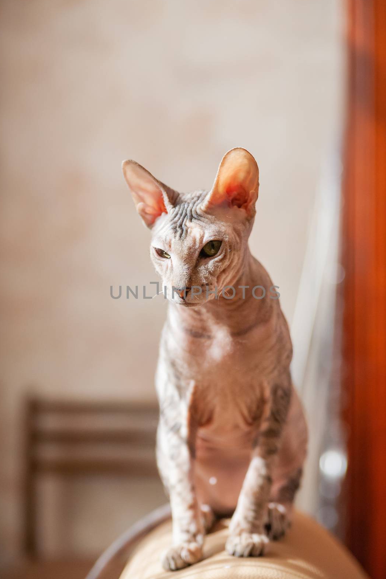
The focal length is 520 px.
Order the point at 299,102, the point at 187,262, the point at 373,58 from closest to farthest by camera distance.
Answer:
1. the point at 187,262
2. the point at 373,58
3. the point at 299,102

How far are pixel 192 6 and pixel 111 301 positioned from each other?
1130 mm

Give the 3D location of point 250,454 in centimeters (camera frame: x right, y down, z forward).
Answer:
(6, 17, 52)

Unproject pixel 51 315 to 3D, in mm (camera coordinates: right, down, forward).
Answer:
(-551, 101, 2010)

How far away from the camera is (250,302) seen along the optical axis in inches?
18.6

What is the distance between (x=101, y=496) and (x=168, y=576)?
1568mm

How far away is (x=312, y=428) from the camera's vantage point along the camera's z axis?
998 millimetres

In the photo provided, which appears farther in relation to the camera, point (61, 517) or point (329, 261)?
point (61, 517)

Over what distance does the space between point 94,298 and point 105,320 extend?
0.10 m

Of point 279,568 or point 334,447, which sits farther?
point 334,447

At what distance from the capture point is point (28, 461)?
1.94 metres

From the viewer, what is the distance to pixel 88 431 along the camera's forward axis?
1.96 m

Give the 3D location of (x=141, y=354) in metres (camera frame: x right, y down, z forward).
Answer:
(-0.19, 0.24, 1.91)

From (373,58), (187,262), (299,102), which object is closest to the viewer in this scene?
(187,262)

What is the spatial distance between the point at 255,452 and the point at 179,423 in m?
0.08

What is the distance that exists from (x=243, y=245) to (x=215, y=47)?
1.68m

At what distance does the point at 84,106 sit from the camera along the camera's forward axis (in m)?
1.93

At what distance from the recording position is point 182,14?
75.4 inches

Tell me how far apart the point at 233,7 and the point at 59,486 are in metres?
1.91

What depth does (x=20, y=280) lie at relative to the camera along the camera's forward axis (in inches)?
80.4

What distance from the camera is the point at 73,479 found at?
6.44ft

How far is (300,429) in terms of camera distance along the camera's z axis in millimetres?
571

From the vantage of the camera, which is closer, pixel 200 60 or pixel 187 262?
pixel 187 262
